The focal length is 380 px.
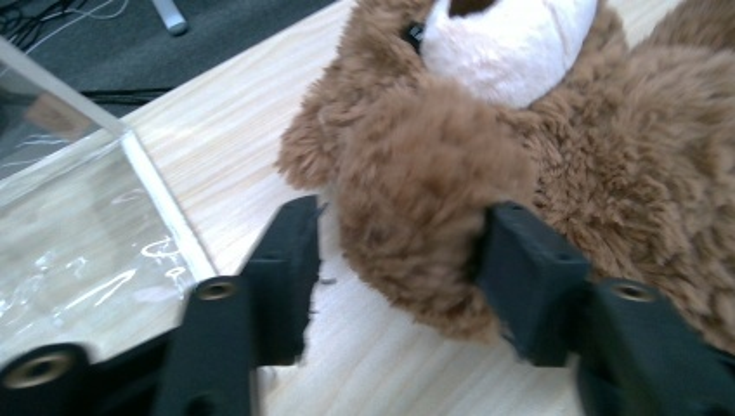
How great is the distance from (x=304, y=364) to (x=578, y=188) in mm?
145

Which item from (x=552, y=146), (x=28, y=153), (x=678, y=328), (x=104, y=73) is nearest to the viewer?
(x=678, y=328)

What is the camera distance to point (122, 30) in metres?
1.442

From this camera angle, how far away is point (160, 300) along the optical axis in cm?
20.2

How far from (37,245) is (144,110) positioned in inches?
4.49

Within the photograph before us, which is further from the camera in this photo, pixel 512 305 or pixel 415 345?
pixel 415 345

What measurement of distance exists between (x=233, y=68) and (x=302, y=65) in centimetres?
5.6

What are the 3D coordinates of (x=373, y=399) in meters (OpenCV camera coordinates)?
(0.003, 0.087, 0.169)

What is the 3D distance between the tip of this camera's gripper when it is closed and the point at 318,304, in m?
0.098

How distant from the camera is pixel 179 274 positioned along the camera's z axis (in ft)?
0.684

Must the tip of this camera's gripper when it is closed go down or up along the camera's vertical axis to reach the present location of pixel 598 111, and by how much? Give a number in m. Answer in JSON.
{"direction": "up", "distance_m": 0.046}

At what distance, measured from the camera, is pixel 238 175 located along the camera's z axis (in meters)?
0.239

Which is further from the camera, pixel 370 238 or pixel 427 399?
pixel 427 399

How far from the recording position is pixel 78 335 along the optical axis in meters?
0.197

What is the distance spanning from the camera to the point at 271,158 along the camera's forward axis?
0.798ft

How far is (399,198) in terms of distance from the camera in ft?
0.325

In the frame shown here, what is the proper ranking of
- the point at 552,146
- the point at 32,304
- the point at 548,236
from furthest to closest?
the point at 32,304, the point at 552,146, the point at 548,236

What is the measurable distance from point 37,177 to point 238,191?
15.0 centimetres

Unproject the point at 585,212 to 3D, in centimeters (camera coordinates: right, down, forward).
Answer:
(8.7, 0.2, 14.9)

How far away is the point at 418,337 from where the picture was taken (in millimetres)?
181

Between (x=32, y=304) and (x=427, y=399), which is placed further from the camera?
(x=32, y=304)

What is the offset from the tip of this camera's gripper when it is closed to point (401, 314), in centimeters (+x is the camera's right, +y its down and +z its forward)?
(0.7, 4.7, 7.4)

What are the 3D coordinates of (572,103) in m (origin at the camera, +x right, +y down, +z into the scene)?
(0.086, -0.043, 0.155)

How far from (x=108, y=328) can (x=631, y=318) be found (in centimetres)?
23.1

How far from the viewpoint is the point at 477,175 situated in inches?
3.90

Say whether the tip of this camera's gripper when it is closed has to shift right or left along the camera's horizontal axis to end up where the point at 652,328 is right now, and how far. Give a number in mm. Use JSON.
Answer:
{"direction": "right", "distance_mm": 34}

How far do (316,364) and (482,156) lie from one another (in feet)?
0.429
